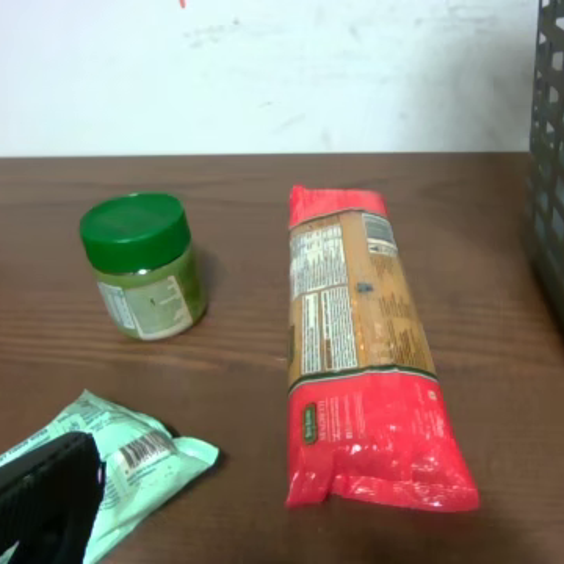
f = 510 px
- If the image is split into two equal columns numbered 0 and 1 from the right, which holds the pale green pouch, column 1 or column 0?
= column 1
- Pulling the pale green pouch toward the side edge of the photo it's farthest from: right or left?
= right
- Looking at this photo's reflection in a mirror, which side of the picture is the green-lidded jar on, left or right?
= right
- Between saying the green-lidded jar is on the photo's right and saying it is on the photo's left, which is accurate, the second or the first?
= the second
